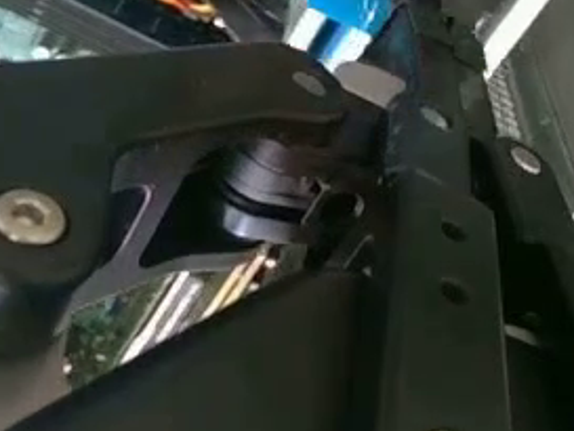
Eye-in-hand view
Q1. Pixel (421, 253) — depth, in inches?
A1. 3.4

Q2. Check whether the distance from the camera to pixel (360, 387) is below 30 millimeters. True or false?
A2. false

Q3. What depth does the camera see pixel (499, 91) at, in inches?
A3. 11.6

